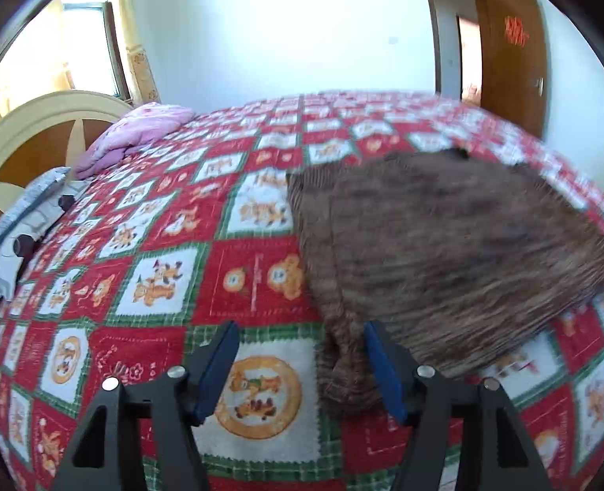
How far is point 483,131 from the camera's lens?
43.7cm

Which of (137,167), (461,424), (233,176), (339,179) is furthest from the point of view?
(137,167)

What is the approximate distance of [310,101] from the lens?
799 millimetres

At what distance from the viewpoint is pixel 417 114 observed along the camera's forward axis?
53.3 centimetres

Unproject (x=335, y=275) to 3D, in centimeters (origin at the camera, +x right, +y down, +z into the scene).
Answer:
(2.2, 2.0, 15.5)

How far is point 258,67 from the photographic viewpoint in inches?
63.11

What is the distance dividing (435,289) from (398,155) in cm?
21.6

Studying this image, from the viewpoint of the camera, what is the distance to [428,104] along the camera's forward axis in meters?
0.694

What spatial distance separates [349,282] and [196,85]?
7.411 ft

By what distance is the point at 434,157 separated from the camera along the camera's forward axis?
0.945 feet

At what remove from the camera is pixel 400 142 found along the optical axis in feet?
1.158

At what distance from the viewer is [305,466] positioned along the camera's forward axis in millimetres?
78

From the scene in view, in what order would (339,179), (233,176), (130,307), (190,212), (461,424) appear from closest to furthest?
(461,424)
(130,307)
(339,179)
(190,212)
(233,176)

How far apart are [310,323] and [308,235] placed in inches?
2.85

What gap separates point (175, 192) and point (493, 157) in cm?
54.4

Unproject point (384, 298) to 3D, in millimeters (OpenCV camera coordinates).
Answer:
(53, 33, 143)

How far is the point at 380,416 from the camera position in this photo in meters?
0.092

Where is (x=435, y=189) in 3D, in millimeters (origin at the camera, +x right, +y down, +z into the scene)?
(136, -59, 216)

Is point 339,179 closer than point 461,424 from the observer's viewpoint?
No

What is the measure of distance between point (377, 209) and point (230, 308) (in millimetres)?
143

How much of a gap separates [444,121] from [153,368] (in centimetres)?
70.7

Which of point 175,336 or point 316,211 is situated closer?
point 175,336

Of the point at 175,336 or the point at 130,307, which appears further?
the point at 130,307
